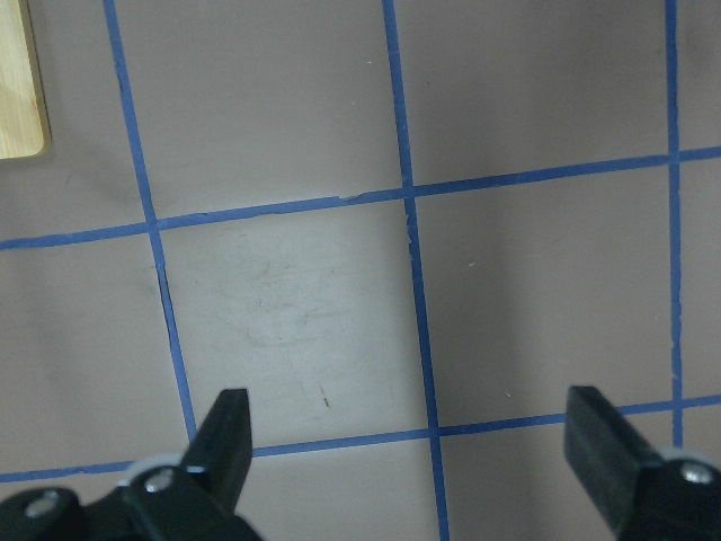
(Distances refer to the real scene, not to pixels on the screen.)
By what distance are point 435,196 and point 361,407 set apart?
0.217 m

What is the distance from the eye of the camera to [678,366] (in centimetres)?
51.0

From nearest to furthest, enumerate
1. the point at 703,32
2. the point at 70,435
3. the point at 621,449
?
1. the point at 621,449
2. the point at 703,32
3. the point at 70,435

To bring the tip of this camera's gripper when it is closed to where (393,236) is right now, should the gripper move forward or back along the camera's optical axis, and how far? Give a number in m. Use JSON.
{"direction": "forward", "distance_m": 0.329}

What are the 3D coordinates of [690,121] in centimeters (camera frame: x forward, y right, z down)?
(46.7, 28.5, -13.1)

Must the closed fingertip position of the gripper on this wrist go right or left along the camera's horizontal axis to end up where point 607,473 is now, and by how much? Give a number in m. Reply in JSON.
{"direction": "right", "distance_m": 0.042}

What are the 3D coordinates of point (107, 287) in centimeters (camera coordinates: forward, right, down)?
(49.9, -24.9, 1.8)

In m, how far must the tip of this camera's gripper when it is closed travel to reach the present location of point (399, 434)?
0.388

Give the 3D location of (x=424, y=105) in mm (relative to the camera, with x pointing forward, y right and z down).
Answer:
(466, 48, -144)

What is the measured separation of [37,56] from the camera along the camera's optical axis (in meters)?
0.460

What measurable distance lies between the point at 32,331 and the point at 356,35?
1.357ft

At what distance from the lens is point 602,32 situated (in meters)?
0.453

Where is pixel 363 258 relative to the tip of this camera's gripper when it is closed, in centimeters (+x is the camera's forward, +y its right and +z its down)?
(33.3, -1.7, -4.8)

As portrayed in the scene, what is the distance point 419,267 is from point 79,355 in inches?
13.42

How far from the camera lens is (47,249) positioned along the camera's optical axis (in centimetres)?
49.3

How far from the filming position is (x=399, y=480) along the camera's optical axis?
535 millimetres

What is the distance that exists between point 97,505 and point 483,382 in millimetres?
449

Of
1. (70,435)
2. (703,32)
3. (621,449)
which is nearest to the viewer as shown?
(621,449)

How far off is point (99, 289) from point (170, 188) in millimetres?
120

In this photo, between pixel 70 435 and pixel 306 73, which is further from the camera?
pixel 70 435

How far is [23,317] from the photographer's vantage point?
505mm

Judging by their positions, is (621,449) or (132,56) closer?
(621,449)

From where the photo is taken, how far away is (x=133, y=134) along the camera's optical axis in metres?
0.473

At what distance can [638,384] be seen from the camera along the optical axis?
0.514 metres

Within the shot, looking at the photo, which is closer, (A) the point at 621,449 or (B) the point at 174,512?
(B) the point at 174,512

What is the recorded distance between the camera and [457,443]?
1.727 ft

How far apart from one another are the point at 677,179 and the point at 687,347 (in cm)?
16.2
